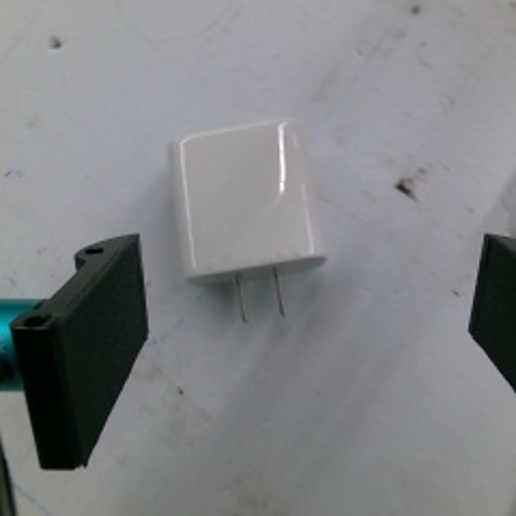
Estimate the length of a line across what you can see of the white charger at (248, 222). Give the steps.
Real size ≈ 4.4 cm
Edges: (182, 234), (315, 211)
Size in pixels = √((315 - 182)² + (234 - 211)²) = 135 px
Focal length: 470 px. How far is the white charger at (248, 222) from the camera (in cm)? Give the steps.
Depth = focal length × real size / size in pixels = 470 × 4.4 / 135 = 15.3 cm
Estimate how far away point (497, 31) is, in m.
0.186
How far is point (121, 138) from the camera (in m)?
0.186
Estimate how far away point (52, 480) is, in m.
0.164
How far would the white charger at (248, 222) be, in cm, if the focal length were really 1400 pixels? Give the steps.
Depth = focal length × real size / size in pixels = 1400 × 4.4 / 135 = 45.6 cm
